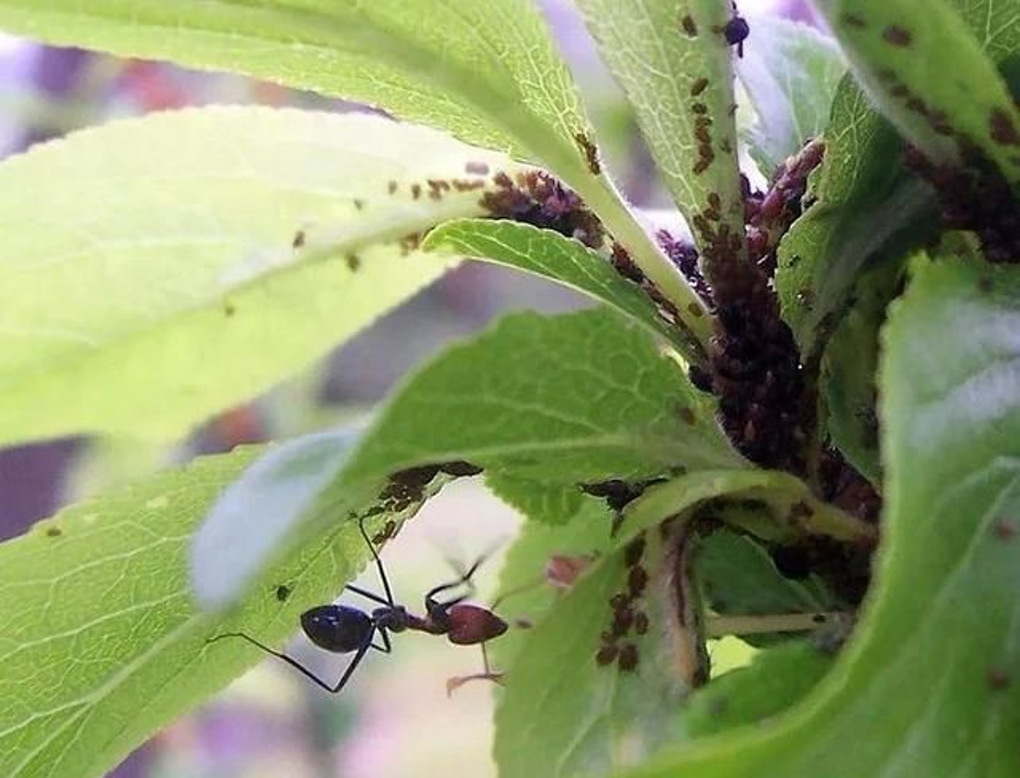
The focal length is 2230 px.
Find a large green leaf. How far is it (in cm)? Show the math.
Location: (499, 428)
Edge pixels: (207, 523), (681, 370)
Span in pixels = √((681 - 207)² + (523 - 370)²) = 498 px
Physical span ≈ 1.7 cm
Distance from the camera = focal length × physical span / span in pixels = 2230 × 1.7 / 498 = 7.6 cm
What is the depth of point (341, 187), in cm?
10.0
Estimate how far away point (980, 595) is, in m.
0.073
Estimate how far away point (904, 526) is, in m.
0.071
